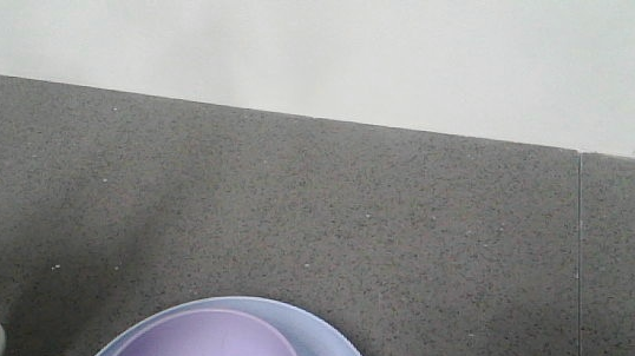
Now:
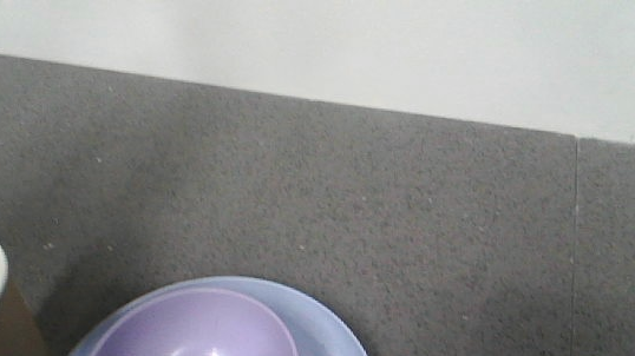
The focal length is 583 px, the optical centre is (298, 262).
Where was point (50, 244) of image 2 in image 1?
[57, 265]
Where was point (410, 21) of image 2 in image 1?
[411, 40]
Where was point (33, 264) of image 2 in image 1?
[40, 285]
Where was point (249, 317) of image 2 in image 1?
[256, 337]
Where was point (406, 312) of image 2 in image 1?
[412, 330]
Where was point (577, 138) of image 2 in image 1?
[580, 153]
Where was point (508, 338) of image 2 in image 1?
out of view
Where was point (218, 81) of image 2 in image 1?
[222, 100]
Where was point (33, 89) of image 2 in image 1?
[39, 110]
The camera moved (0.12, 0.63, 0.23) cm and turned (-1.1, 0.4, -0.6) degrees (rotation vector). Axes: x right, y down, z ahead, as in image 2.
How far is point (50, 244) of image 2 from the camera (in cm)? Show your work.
Match in image 1: (57, 265)
Lens distortion: small
Corrected for the turn = (57, 265) rotated by (1.1, -0.4, 0.6) degrees = (52, 251)
Disparity in y = 251 - 244 = 7 px, too small to triangulate
Depth by eye ~ 51.8 cm
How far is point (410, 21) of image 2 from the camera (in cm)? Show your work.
Match in image 1: (411, 40)
Lens distortion: small
Corrected for the turn = (411, 40) rotated by (1.1, -0.4, 0.6) degrees = (410, 29)
Disparity in y = 29 - 21 = 8 px, too small to triangulate
Depth by eye ~ 54.7 cm
